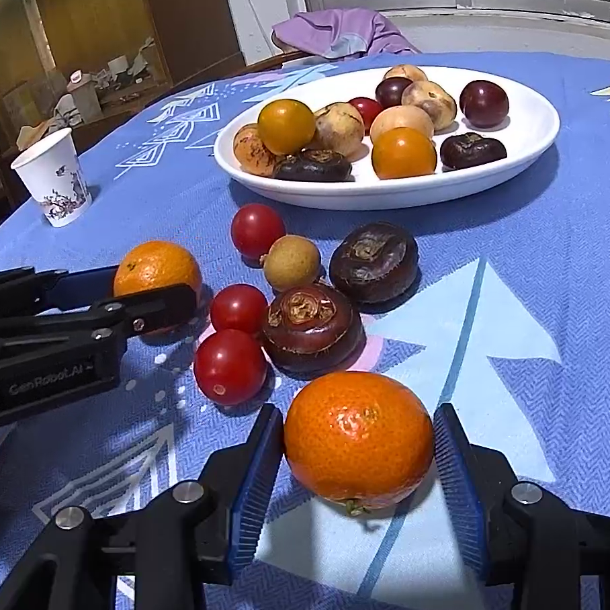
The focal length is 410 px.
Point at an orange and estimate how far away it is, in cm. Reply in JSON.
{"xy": [358, 432], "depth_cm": 10.4}
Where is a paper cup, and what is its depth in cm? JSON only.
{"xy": [48, 168], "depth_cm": 28.8}
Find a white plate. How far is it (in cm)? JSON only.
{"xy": [530, 129], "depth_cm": 26.9}
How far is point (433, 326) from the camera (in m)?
0.178
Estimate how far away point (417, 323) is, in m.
0.181
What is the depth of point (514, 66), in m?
0.428
